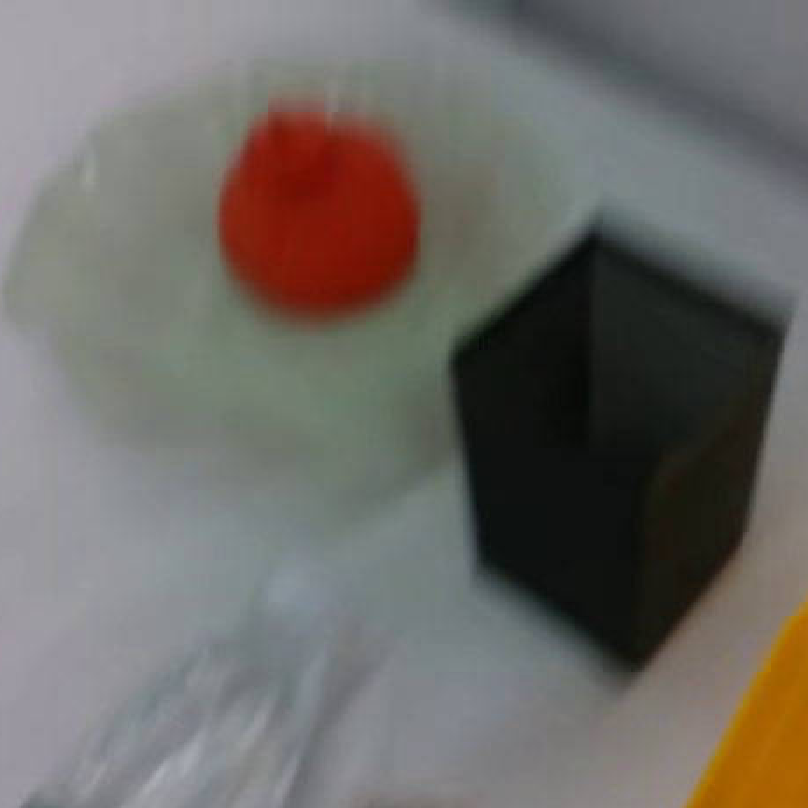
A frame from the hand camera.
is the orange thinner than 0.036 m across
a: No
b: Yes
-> a
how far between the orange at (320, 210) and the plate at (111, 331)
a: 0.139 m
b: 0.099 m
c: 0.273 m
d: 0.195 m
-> b
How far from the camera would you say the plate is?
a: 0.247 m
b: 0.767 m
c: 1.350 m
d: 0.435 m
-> d
